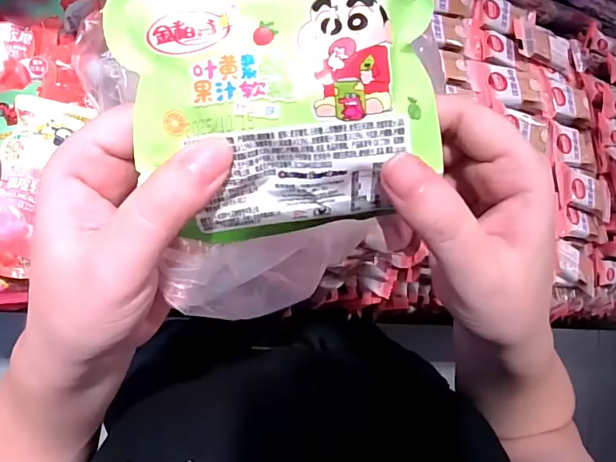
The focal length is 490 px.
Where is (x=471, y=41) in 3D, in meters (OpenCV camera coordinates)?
(0.137, -0.154, 0.362)

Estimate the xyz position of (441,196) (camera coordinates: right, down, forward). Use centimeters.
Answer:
(4.1, -1.1, 14.7)

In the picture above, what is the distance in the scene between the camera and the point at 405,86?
0.483 feet

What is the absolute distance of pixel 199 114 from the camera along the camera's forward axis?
14.0 cm

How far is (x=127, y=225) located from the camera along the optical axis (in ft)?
0.435

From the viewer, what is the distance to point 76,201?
0.144 meters

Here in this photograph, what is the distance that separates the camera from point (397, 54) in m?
0.145

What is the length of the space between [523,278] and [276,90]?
0.102 metres

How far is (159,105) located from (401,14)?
8.0cm

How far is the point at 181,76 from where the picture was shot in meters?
0.137

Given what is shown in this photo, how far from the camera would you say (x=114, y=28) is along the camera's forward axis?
132mm

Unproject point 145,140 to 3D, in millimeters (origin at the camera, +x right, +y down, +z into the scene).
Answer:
(-50, -29, 147)

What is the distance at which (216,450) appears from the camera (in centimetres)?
21.2

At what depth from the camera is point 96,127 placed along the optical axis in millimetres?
145
